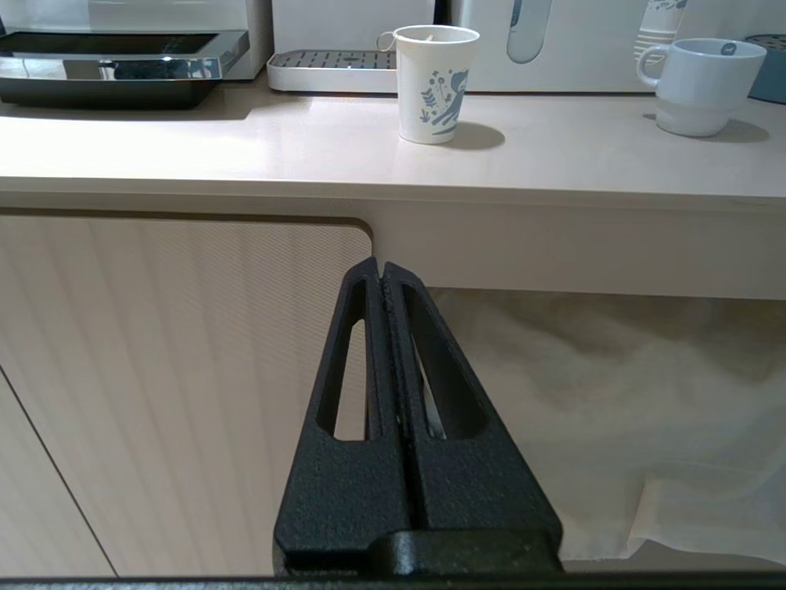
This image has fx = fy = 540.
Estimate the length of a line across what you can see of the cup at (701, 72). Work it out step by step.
Physical span ≈ 9.7 cm
Edge pixels: (701, 38), (701, 136)
Apparent span = 136 - 38 = 98 px
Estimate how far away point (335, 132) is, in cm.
52.6
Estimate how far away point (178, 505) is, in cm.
74.8
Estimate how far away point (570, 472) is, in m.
0.756
